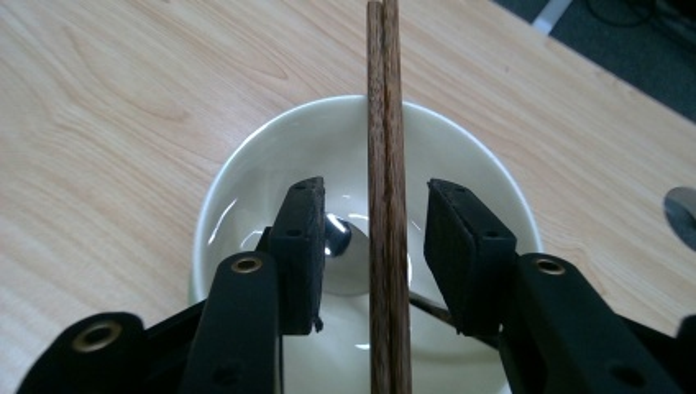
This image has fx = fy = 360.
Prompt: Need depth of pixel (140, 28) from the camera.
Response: Close to 225 mm.

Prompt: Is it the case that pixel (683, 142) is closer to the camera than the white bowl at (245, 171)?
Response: no

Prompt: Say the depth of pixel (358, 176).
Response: Roughly 176 mm.

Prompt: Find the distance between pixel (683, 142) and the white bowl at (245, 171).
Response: I'd say 318 mm.

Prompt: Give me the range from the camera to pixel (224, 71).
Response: Roughly 222 mm.

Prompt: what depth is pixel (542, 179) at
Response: Roughly 229 mm.

